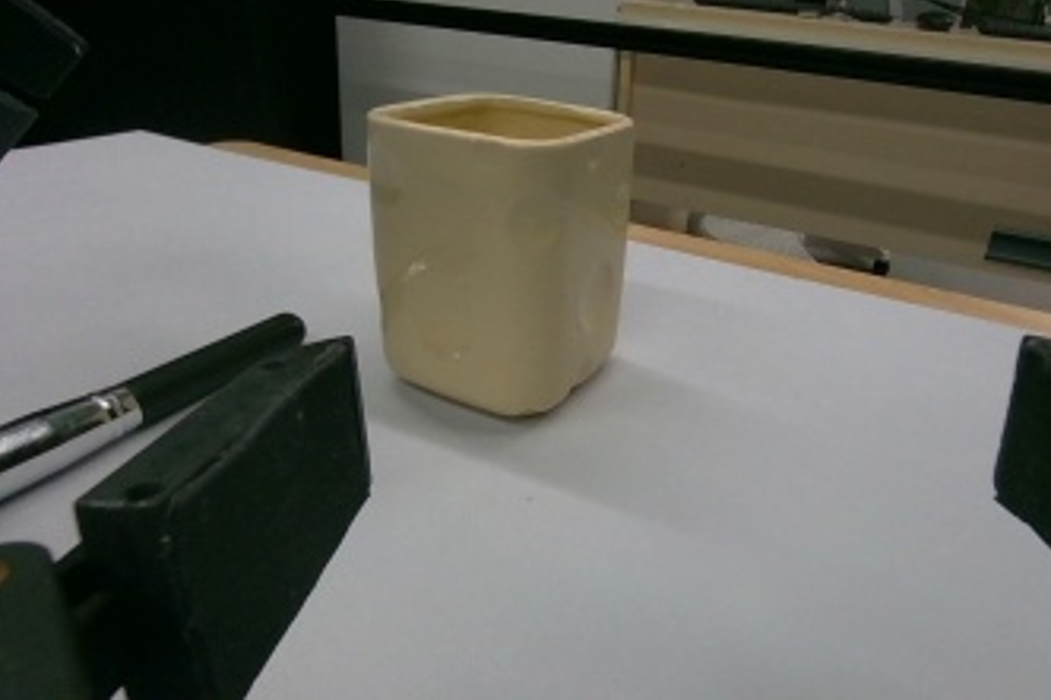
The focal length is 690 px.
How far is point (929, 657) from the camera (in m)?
0.187
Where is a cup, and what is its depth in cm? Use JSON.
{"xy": [498, 169], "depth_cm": 21.9}
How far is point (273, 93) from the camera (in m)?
1.452
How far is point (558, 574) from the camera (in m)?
0.203
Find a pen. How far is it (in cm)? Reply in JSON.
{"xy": [23, 451], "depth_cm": 21.2}
